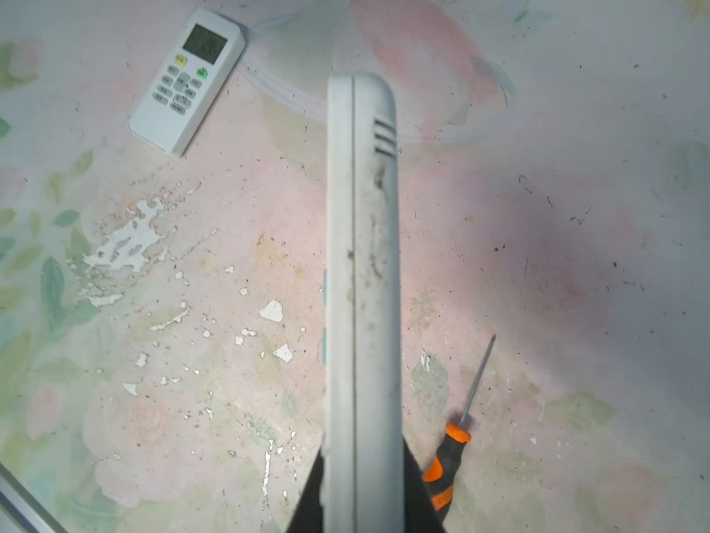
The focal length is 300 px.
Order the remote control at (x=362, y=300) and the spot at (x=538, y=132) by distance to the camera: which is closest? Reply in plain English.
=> Looks like the remote control at (x=362, y=300).
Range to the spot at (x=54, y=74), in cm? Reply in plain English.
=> Approximately 32.5 cm.
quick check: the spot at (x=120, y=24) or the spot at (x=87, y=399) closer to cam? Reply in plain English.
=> The closer one is the spot at (x=87, y=399).
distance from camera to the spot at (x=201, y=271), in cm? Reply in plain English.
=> 27.8 cm, roughly.
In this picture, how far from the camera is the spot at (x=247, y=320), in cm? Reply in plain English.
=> The spot at (x=247, y=320) sits about 26.7 cm away.
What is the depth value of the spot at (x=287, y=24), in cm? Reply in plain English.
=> About 30.7 cm from the camera.
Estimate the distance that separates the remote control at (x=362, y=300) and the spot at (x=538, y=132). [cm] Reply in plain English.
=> The distance is about 28.5 cm.
